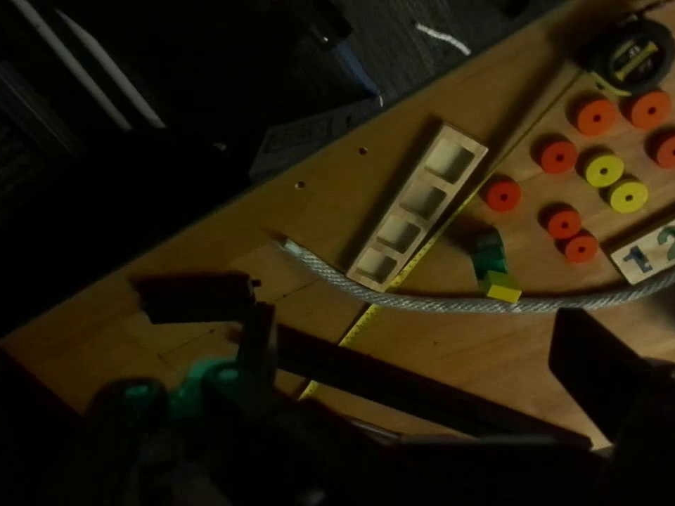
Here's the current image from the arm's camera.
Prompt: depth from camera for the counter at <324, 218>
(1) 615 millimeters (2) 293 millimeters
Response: (1) 615 millimeters

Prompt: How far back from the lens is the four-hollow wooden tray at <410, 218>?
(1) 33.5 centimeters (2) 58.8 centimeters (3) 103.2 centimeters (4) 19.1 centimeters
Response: (2) 58.8 centimeters

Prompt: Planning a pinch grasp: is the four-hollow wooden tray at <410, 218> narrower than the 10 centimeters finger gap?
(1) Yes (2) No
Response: (1) Yes

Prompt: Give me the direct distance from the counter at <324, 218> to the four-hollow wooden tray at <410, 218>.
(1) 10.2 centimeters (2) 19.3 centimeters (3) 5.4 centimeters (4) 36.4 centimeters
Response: (1) 10.2 centimeters

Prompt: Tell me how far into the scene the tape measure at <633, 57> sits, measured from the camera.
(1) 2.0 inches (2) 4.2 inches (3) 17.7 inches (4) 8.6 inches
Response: (3) 17.7 inches

